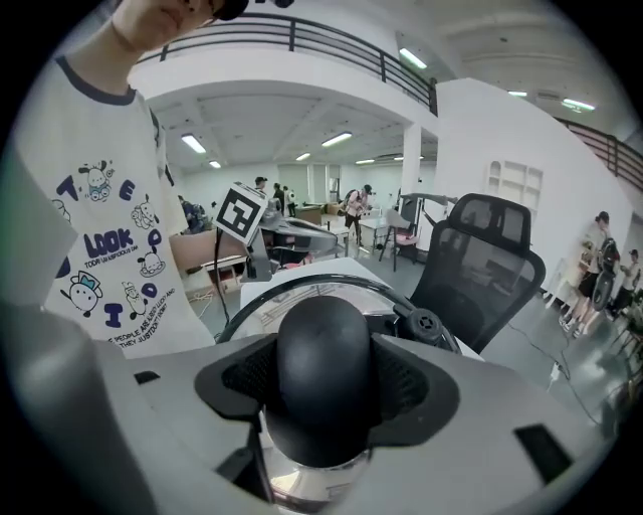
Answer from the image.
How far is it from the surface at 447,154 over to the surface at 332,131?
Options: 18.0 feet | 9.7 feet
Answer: 9.7 feet
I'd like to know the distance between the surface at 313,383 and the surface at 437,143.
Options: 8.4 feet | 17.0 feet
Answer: 17.0 feet
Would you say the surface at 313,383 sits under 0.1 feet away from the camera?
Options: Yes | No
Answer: No
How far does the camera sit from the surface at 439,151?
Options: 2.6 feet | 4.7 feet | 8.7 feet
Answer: 8.7 feet
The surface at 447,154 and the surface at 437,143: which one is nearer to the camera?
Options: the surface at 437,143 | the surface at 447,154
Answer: the surface at 447,154
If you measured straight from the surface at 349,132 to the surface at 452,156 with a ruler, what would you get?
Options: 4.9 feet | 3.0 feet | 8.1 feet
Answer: 8.1 feet
